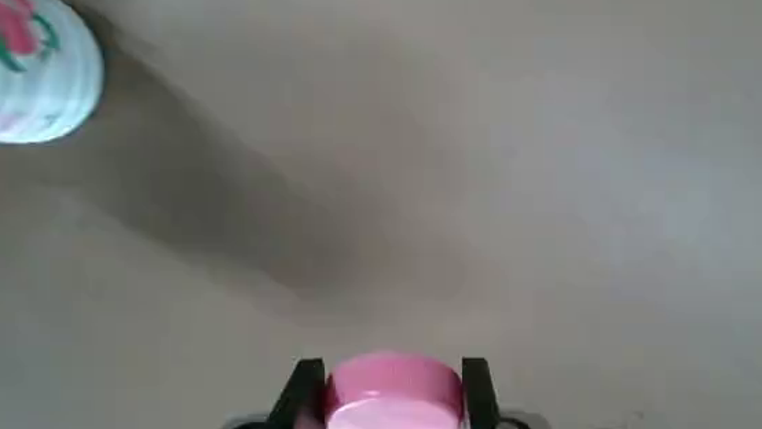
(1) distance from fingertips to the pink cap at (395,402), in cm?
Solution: Approx. 1.8 cm.
